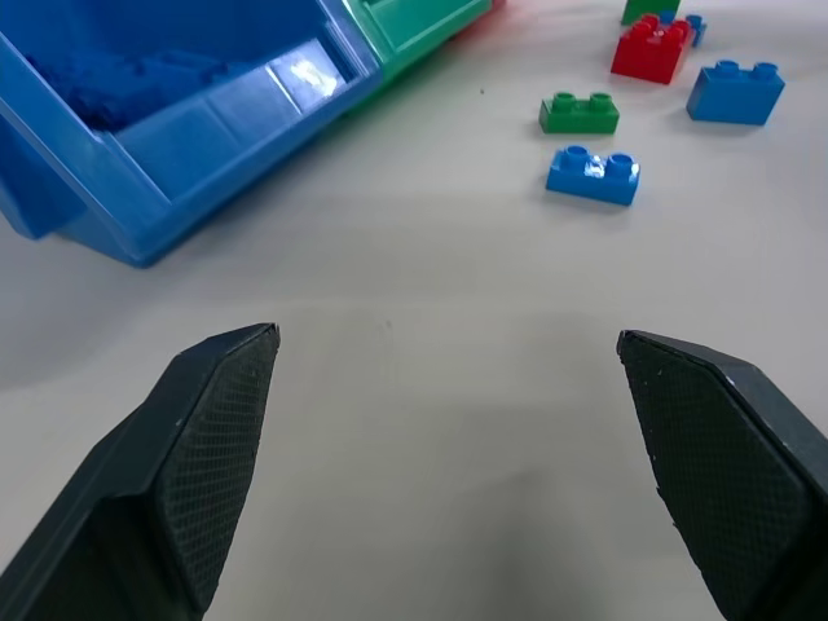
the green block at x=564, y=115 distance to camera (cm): 22.5
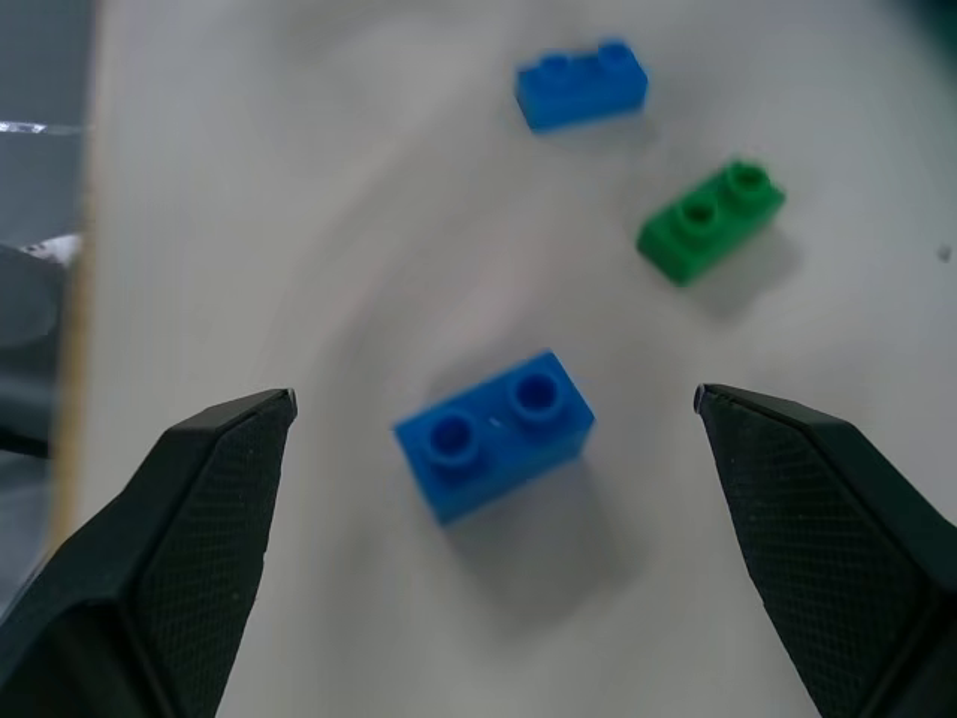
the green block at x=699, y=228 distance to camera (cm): 14.9
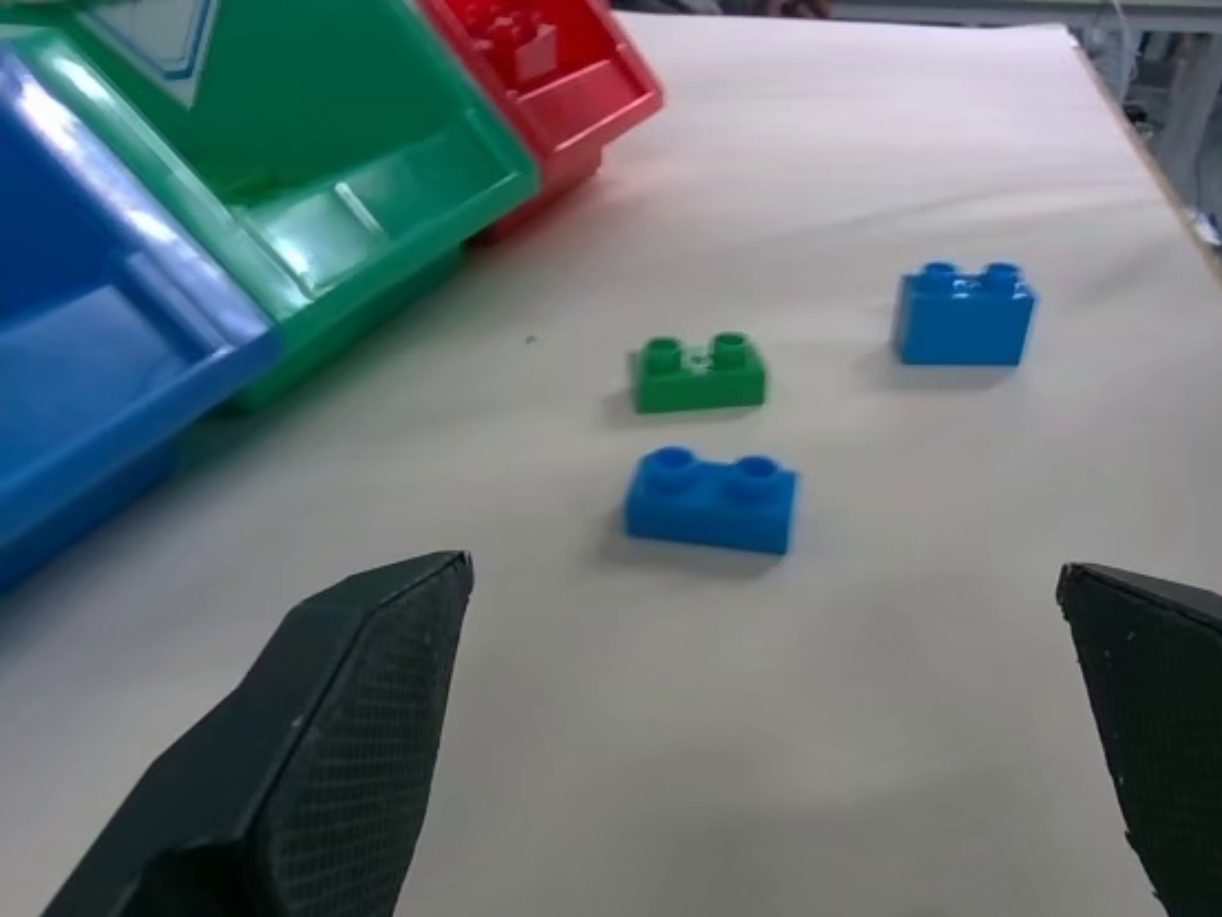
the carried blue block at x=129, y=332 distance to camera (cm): 15.0
